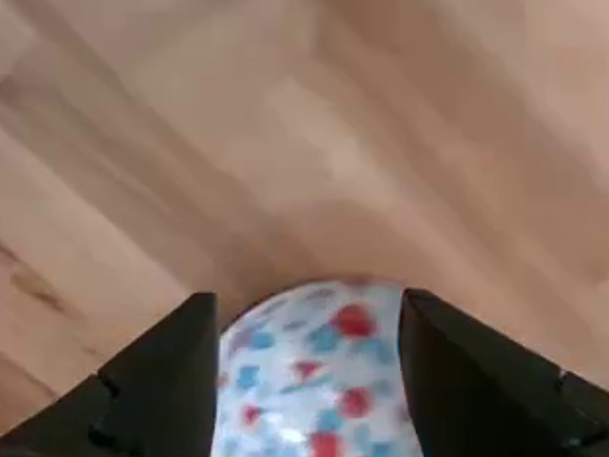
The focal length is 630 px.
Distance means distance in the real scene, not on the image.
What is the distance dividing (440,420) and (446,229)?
20.6 centimetres

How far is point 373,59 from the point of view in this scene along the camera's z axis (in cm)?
26.6

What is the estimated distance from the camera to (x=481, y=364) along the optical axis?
0.078 meters

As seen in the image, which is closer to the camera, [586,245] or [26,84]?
[26,84]

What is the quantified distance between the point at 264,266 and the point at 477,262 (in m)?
0.097

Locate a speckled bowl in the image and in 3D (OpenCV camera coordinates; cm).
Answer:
(315, 393), at (0.4, 7.6, 29.6)

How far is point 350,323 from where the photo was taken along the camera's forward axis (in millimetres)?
297

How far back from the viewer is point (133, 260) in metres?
0.291

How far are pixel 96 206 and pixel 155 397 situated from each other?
231mm

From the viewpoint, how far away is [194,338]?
3.29 inches

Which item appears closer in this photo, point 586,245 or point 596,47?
point 596,47

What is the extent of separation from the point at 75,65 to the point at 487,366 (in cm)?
23.7

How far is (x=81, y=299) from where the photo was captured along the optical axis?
0.296m

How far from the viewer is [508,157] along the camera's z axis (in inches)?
10.99

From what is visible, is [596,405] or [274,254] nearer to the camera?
[596,405]

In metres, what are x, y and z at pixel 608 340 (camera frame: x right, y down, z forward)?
(0.141, 0.052, 0.308)

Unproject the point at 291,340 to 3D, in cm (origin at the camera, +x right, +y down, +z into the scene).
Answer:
(-0.6, 5.1, 29.3)

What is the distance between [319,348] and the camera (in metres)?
0.296
